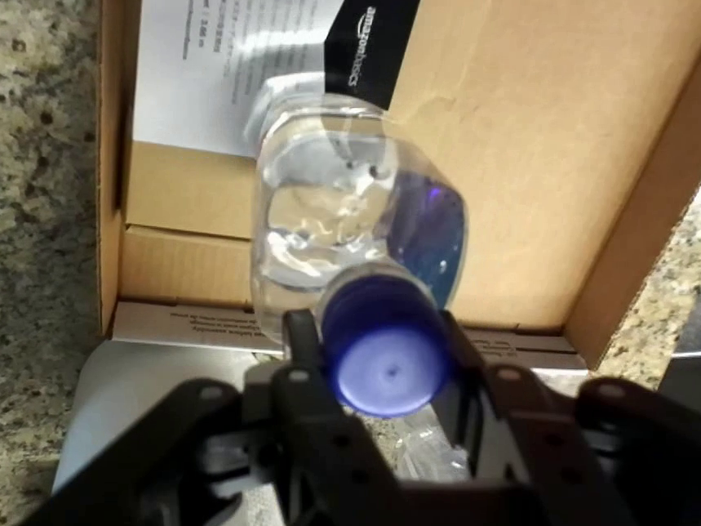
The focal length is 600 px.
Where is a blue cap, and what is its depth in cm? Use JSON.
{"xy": [389, 372], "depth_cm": 14.3}
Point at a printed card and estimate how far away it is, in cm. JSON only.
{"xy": [228, 91], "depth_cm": 29.2}
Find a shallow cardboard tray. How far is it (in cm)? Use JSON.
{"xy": [661, 196], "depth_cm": 35.7}
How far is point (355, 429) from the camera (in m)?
0.102
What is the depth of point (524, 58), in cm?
32.6
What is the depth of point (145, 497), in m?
0.092
